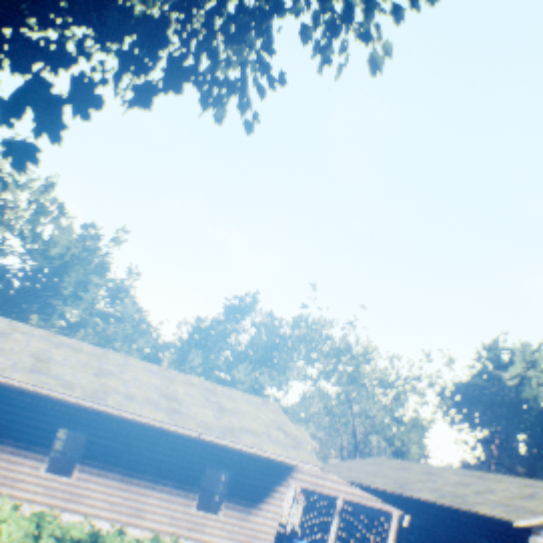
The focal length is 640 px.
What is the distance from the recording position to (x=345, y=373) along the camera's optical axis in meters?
67.4

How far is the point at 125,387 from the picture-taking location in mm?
22473

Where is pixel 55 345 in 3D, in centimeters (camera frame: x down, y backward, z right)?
(277, -2435, -807)

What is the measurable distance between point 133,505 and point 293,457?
5437mm

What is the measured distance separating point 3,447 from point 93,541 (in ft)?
34.8

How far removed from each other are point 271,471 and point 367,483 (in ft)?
36.9

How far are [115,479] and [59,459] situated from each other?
10.1 meters

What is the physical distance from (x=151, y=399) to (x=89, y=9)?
1423 centimetres

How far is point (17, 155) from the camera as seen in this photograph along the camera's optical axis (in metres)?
12.0

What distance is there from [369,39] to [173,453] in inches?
647

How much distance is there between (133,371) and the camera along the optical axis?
24.8 metres

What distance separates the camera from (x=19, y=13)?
10.9 metres

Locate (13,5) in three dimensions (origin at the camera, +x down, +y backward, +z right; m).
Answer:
(-4.47, -10.87, -4.31)

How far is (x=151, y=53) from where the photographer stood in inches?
422

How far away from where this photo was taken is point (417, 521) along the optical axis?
95.7 ft

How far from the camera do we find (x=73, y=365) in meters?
22.7

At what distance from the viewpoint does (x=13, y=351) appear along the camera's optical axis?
21760 mm

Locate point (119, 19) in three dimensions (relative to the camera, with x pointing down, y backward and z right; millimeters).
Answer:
(-4474, -11428, -2677)
